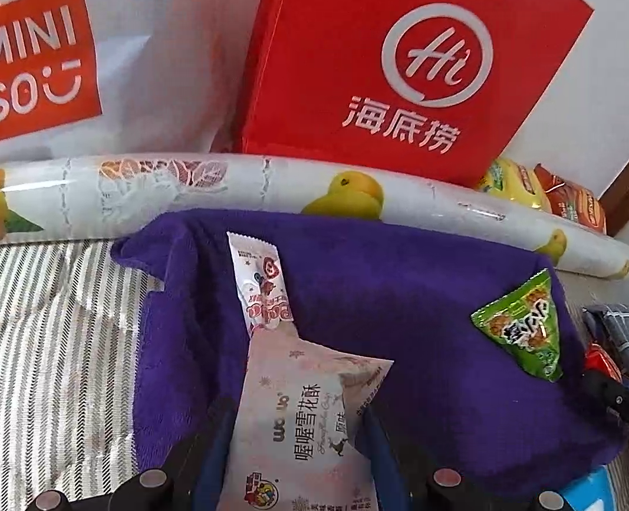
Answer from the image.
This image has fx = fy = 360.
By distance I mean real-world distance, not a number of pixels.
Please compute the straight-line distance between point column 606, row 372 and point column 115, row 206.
about 35.0 centimeters
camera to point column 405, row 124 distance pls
about 26.1 centimeters
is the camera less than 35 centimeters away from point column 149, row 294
yes
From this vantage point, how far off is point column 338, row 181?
about 23.0 centimeters
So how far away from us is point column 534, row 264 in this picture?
about 31.3 centimeters
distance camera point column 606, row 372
about 19.1 centimeters
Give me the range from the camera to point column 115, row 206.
about 19.1 centimeters
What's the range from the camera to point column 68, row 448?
about 13.2 centimeters
